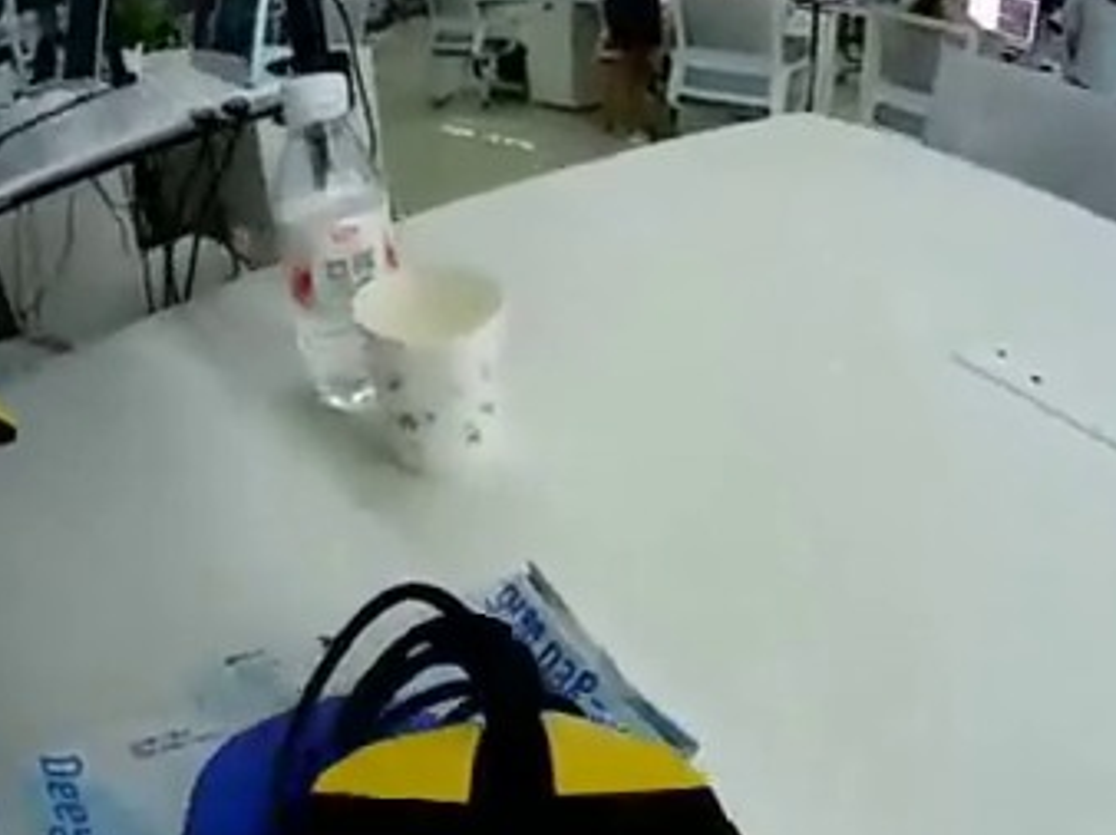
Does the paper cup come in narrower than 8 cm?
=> yes
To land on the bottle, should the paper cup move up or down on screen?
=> up
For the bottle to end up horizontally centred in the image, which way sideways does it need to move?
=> right
